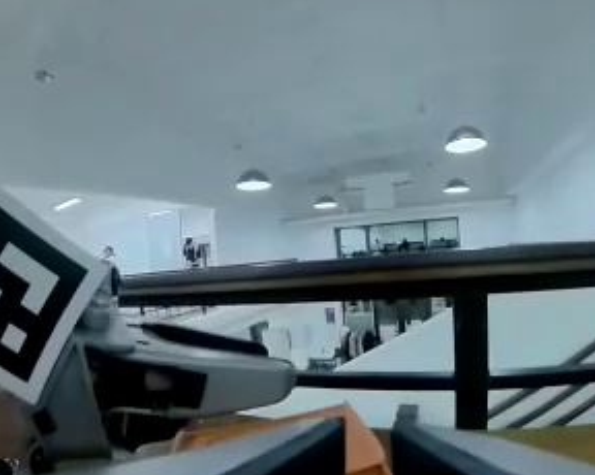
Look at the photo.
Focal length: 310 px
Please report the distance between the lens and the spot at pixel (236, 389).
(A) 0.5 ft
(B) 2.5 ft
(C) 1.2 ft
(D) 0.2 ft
A

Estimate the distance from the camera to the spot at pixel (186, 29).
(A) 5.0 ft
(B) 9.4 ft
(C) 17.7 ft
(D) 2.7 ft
B

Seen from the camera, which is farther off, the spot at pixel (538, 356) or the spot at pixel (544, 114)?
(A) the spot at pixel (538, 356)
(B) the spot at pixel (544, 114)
B

